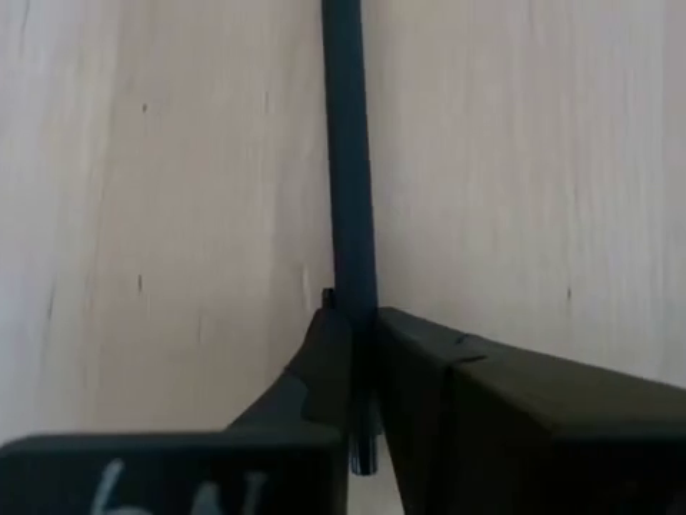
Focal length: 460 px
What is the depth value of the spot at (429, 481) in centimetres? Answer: 6.9
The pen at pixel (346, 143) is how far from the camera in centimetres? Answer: 9.8
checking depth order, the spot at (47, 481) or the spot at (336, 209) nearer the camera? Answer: spot at (47, 481)
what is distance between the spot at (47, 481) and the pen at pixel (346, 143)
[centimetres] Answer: 8.0
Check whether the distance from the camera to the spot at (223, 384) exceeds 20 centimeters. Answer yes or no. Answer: no
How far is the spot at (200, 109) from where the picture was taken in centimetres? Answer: 10.1
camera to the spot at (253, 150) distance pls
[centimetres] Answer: 10.0
